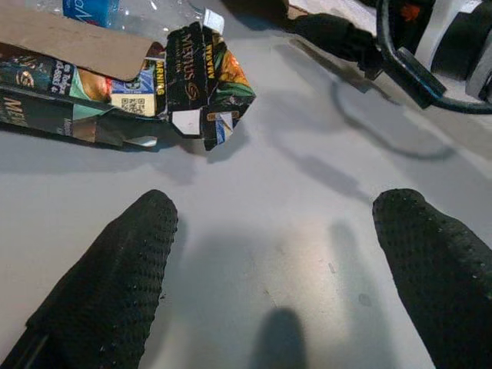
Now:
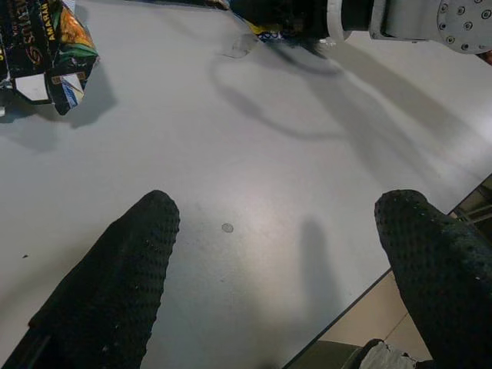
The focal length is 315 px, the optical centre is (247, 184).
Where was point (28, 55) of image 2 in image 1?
[185, 91]
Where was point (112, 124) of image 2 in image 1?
[244, 164]
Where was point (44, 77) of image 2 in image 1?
[200, 113]
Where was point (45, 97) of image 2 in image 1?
[197, 132]
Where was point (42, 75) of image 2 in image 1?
[198, 111]
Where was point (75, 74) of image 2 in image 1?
[230, 113]
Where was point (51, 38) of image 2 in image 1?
[211, 76]
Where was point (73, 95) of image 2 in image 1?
[223, 133]
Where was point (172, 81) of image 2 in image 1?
[300, 125]
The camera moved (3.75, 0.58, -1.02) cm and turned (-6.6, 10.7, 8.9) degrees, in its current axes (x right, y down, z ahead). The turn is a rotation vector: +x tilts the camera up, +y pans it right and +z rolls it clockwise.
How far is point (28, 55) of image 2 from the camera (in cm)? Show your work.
In image 1: (185, 91)
Lens distortion: small
Corrected for the turn = (185, 91) rotated by (6.6, -10.7, -8.9) degrees = (98, 60)
Disparity in x = 98 − 28 = 70 px
Pixels from centre = 98 − 247 = -149 px
Depth = (focal length × move right − pixels from centre × move ahead) ÷ disparity = (315 × 3.75 − (-149) × (-1.02)) ÷ 70 = (1181.25 − 151.98) ÷ 70 = 1029.27 ÷ 70 = 14.7 cm
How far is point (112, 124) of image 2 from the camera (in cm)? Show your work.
In image 1: (244, 164)
Lens distortion: small
Corrected for the turn = (244, 164) rotated by (6.6, -10.7, -8.9) degrees = (178, 132)
Disparity in x = 178 − 112 = 66 px
Pixels from centre = 178 − 247 = -69 px
Depth = (focal length × move right − pixels from centre × move ahead) ÷ disparity = (315 × 3.75 − (-69) × (-1.02)) ÷ 66 = (1181.25 − 70.38) ÷ 66 = 1110.87 ÷ 66 = 16.8 cm
